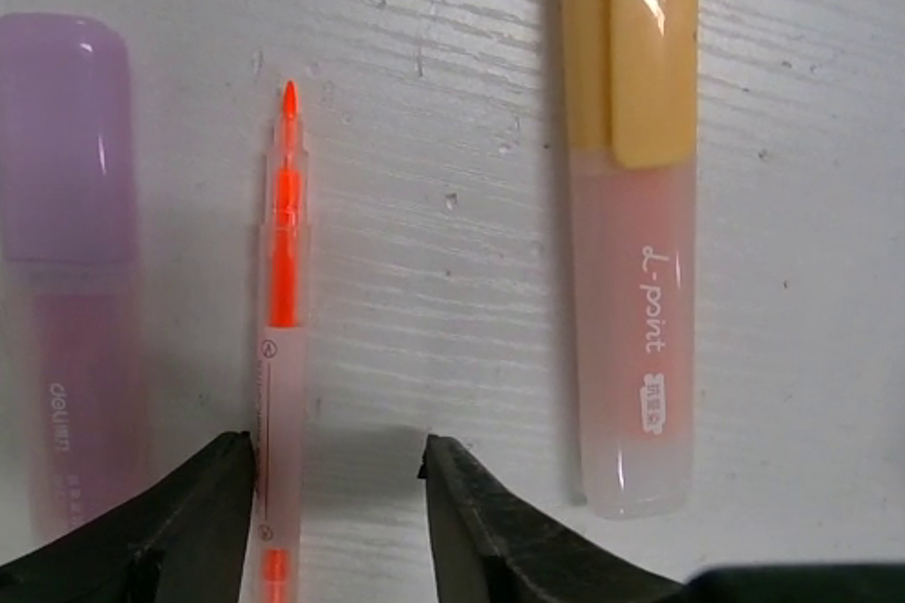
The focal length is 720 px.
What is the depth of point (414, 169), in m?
0.140
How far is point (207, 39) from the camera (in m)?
0.132
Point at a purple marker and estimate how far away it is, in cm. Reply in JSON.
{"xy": [53, 68], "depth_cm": 11.9}
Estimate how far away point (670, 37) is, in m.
0.122
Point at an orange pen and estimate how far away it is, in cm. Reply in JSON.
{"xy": [280, 382], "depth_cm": 14.8}
